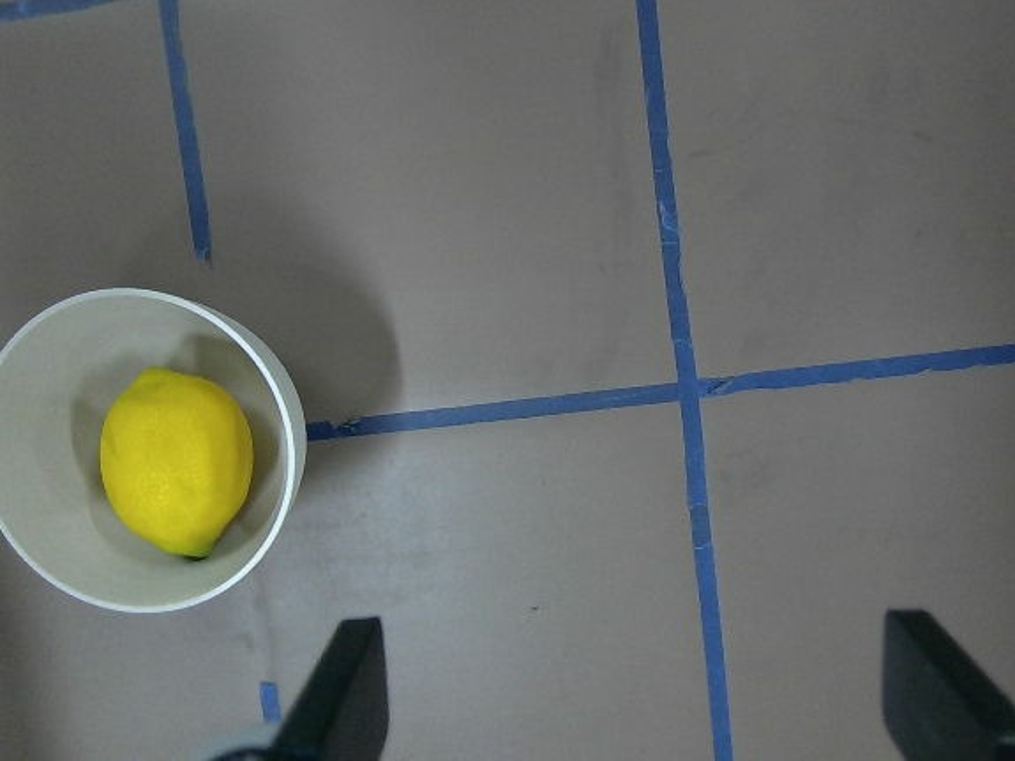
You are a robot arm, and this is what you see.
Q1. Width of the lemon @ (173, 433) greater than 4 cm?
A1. Yes.

